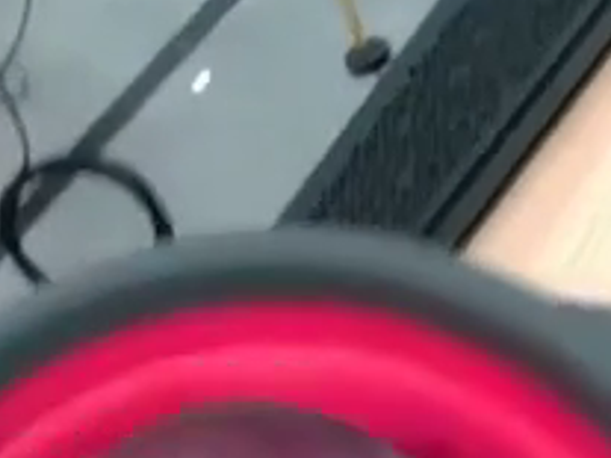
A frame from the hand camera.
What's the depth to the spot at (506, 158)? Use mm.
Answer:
479 mm.
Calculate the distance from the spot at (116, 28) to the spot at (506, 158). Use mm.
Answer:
1769 mm.
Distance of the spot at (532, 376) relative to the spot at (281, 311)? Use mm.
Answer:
55 mm.
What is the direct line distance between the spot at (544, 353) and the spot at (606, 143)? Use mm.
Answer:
327 mm.
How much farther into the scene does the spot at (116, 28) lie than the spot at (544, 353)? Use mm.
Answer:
1941 mm.
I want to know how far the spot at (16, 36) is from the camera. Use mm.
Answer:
2199 mm.
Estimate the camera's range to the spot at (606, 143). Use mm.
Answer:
487 mm.
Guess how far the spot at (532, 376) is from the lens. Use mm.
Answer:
188 mm.
